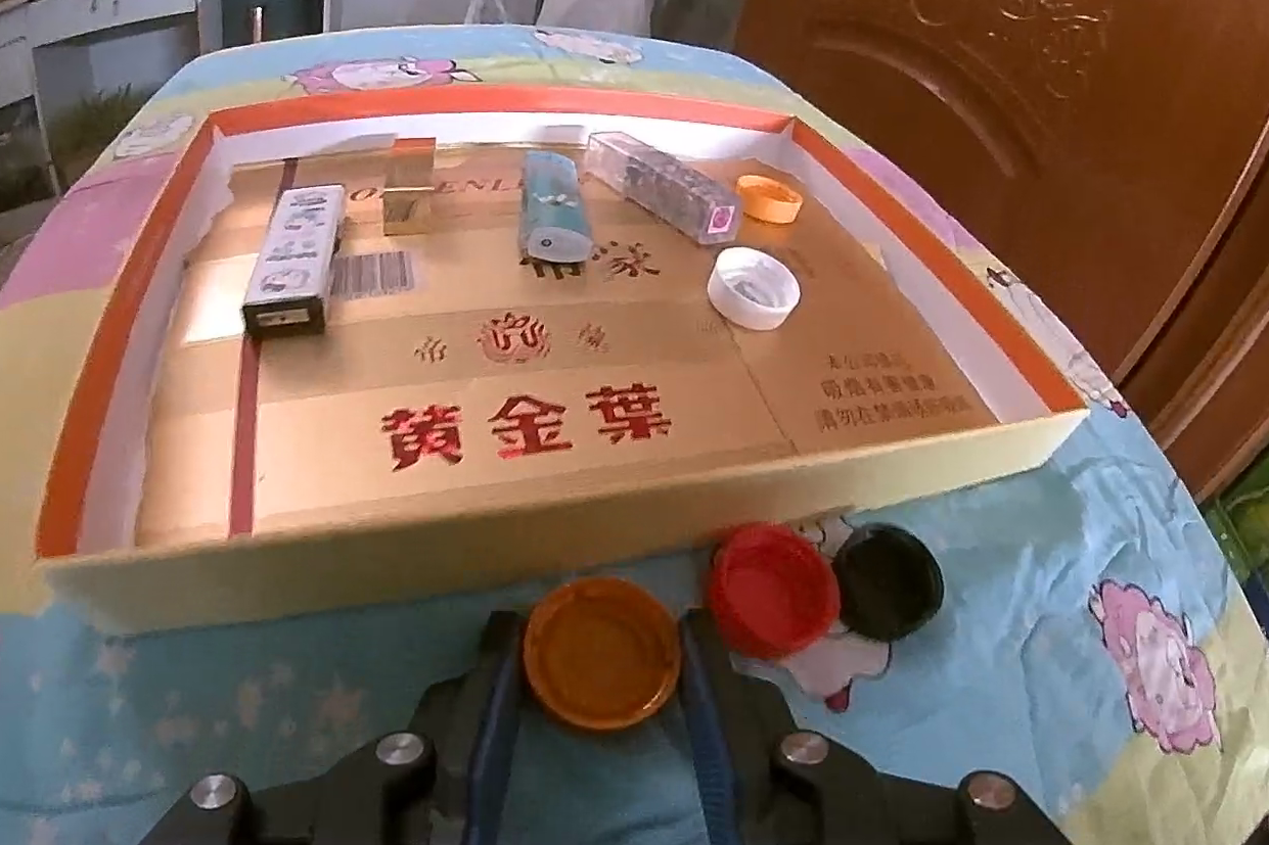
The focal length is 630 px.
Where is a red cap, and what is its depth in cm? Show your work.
Location: (772, 590)
Edges: (744, 527), (798, 650)
Apparent span = √((798 - 744)² + (650 - 527)²) = 134 px
Actual span ≈ 3.1 cm
Depth = focal length × actual span / apparent span = 630 × 3.1 / 134 = 14.6 cm
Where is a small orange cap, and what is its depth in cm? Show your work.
Location: (601, 645)
Edges: (601, 577), (601, 730)
Apparent span = 730 - 577 = 153 px
Actual span ≈ 3.1 cm
Depth = focal length × actual span / apparent span = 630 × 3.1 / 153 = 12.8 cm
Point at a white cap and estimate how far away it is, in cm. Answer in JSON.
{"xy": [750, 289], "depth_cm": 20.5}
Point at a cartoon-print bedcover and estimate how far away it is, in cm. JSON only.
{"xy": [1096, 658], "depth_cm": 14.9}
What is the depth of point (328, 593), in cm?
11.5
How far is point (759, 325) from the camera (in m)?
0.202
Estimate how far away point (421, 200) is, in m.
0.197
